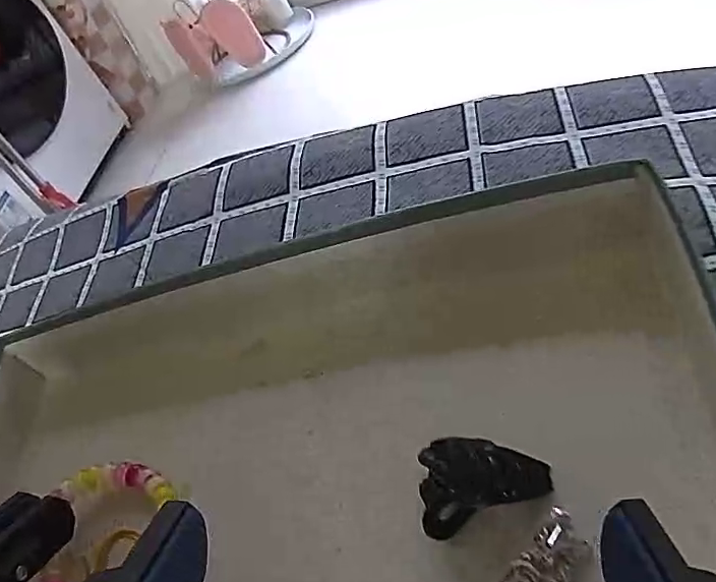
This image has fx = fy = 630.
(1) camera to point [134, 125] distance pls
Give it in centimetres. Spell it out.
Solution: One hundred seventy-eight centimetres.
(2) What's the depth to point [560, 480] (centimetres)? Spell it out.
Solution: Sixteen centimetres.
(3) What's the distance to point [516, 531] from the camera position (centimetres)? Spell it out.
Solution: Sixteen centimetres.
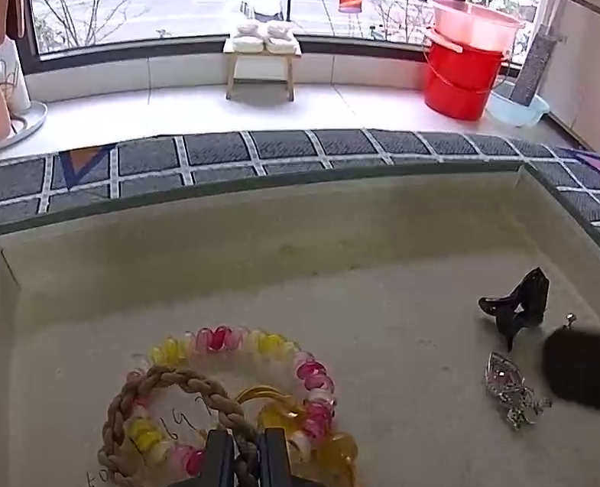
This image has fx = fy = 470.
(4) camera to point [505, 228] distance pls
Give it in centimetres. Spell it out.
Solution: Twenty-six centimetres.
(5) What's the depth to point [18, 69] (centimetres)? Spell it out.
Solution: One hundred forty-eight centimetres.
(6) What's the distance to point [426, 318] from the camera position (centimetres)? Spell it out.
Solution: Twenty centimetres.
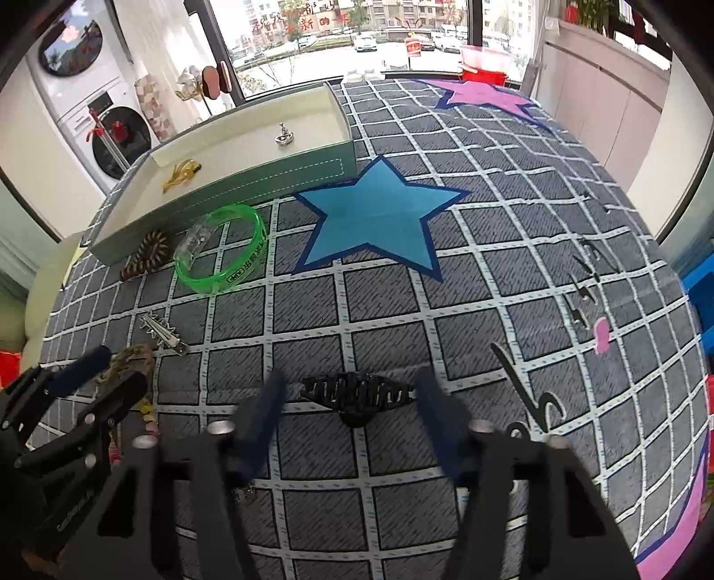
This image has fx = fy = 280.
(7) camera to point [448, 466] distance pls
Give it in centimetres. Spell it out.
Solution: Seven centimetres.
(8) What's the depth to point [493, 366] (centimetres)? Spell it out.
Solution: Twelve centimetres.
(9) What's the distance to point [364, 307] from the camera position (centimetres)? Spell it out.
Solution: Fifteen centimetres.
